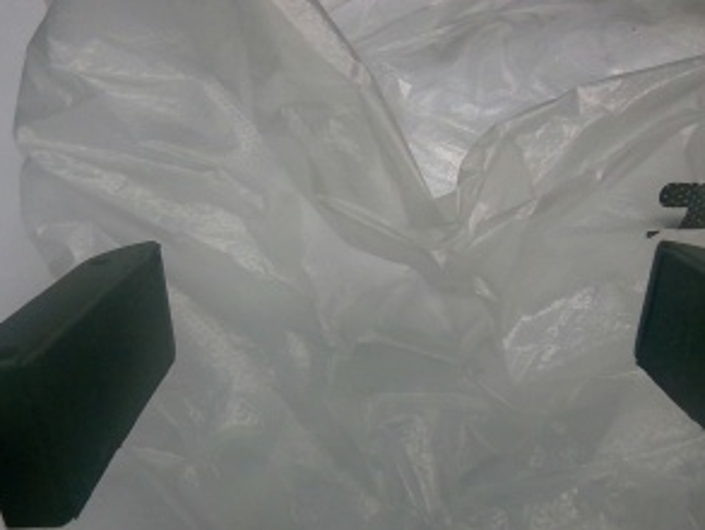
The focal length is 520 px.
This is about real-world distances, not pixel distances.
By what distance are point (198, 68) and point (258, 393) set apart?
0.081 metres

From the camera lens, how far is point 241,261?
0.119 meters

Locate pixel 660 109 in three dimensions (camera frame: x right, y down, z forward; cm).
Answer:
(5.8, -2.9, 9.6)

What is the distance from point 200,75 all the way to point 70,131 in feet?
0.109

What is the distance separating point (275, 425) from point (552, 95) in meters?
0.187

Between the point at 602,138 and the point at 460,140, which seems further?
the point at 460,140

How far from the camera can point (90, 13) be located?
0.408 feet

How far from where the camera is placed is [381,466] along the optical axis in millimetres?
111

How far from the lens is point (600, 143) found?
0.303 ft

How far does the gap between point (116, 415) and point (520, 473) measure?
0.262 feet

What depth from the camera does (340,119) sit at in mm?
96

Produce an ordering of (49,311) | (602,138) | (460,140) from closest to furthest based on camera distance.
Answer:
1. (49,311)
2. (602,138)
3. (460,140)

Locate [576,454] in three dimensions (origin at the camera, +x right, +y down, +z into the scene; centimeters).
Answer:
(4.8, 4.1, 10.9)

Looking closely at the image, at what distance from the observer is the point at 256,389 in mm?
121

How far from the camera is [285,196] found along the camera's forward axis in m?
0.133

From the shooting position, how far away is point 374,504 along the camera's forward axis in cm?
10.7

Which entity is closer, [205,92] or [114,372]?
[114,372]
